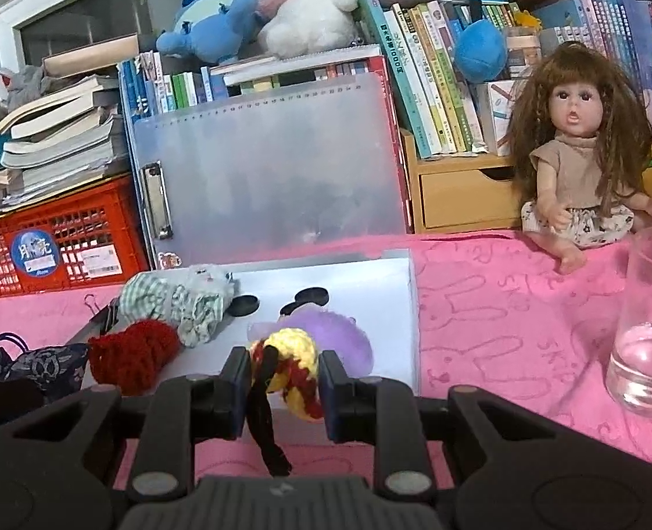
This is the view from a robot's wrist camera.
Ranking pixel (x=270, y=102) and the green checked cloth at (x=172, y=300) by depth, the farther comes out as pixel (x=270, y=102).
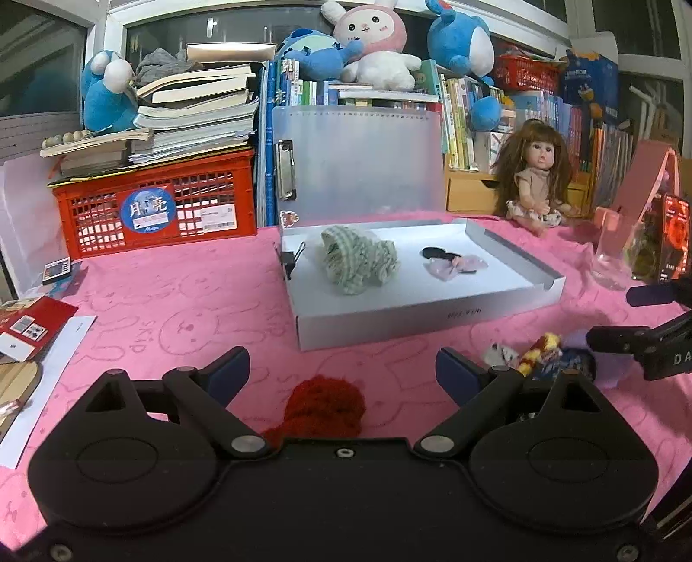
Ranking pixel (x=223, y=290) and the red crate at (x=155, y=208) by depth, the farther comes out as the red crate at (x=155, y=208).
